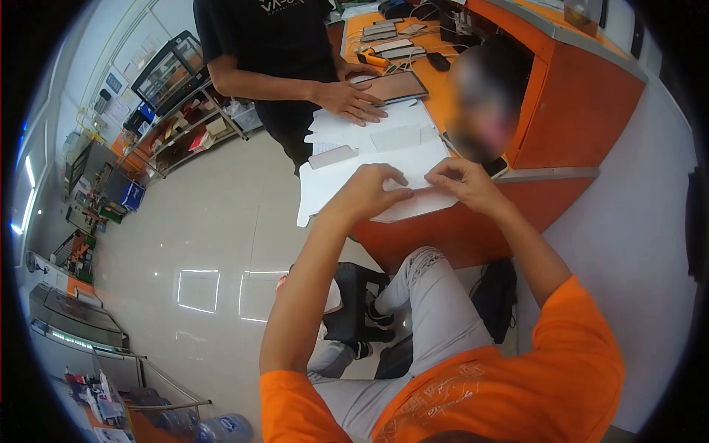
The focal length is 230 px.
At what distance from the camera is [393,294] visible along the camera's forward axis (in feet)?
2.458

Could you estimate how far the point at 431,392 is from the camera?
0.317 m

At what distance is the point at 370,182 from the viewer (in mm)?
317

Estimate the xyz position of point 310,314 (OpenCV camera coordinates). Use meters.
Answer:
(-0.064, 0.119, 0.274)

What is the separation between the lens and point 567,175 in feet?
1.176

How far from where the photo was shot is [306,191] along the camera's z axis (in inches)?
18.98

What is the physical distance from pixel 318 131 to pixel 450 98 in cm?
36.7

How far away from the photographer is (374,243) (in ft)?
4.335

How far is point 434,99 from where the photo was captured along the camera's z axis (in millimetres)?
515

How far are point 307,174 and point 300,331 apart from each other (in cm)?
34.5

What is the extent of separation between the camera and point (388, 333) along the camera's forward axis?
0.932m

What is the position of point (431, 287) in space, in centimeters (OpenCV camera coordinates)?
(18.9, 16.8, 55.9)

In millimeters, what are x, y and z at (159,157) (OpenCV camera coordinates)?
(-2729, -909, 2068)

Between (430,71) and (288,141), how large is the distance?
19.34 inches

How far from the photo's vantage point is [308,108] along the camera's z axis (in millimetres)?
541

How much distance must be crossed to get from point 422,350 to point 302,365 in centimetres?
38.1

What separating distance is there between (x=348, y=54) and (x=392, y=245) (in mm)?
1008
